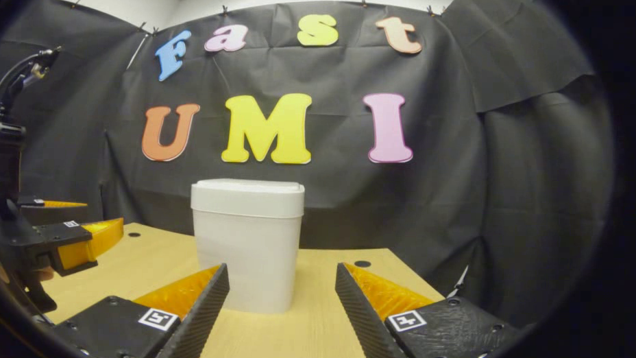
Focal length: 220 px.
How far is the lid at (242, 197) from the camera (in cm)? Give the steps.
Real size ~ 19.0 cm
Opposite edges: (191, 194), (303, 201)
Apparent size = sqrt((303 - 191)**2 + (201 - 194)**2) = 112 px
Depth = focal length * real size / apparent size = 220 * 19.0 / 112 = 37.3 cm
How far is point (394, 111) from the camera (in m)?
0.730
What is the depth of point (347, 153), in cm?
76.8
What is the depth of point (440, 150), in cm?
68.0
